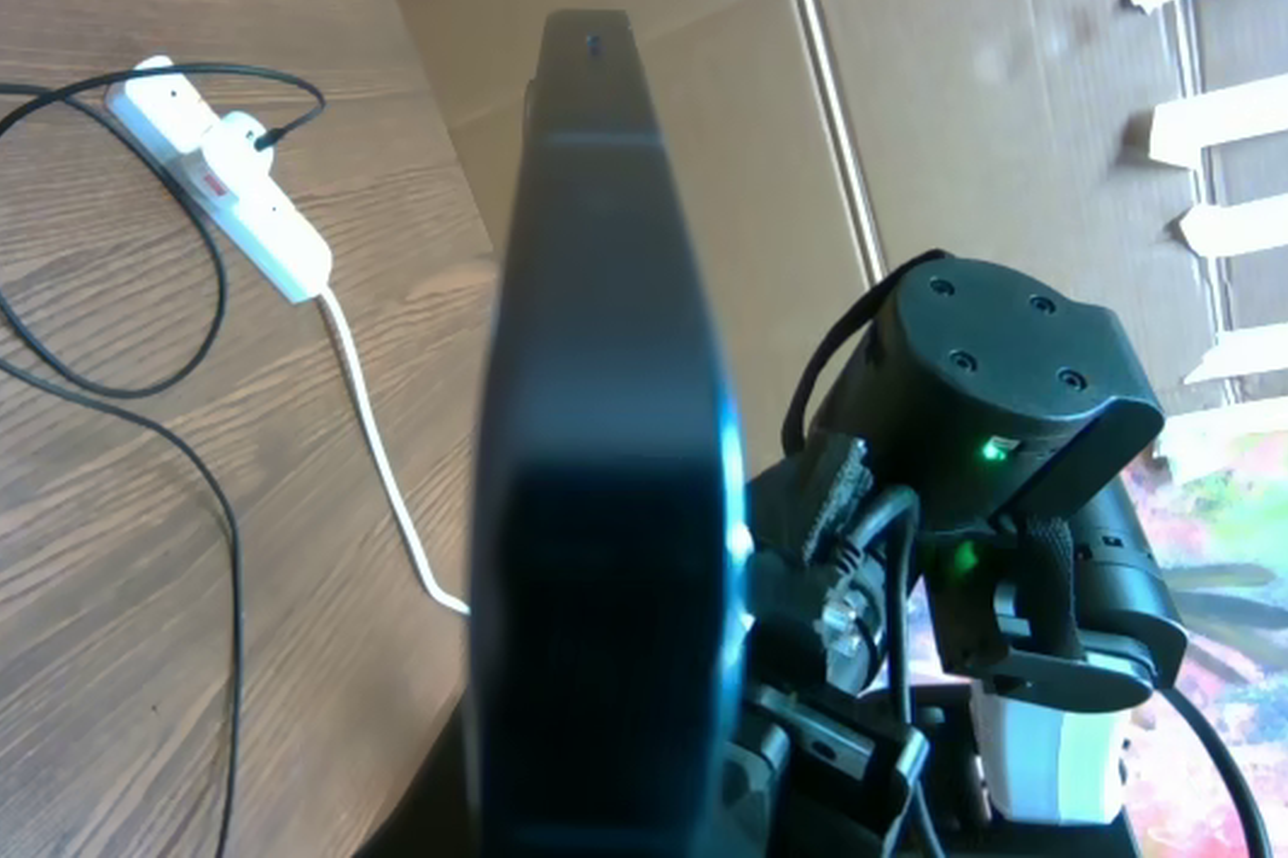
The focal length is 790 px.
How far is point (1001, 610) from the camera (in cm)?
24.1
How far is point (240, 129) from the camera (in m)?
0.569
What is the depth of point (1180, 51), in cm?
76.7
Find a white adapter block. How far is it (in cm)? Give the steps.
Location: (194, 141)
Endpoints: (146, 78), (330, 270)
Size in pixels = sqrt((330 - 146)^2 + (270 - 78)^2) = 266 px
Actual size ≈ 19.3 cm
Depth = focal length * actual size / size in pixels = 790 * 19.3 / 266 = 57.3 cm
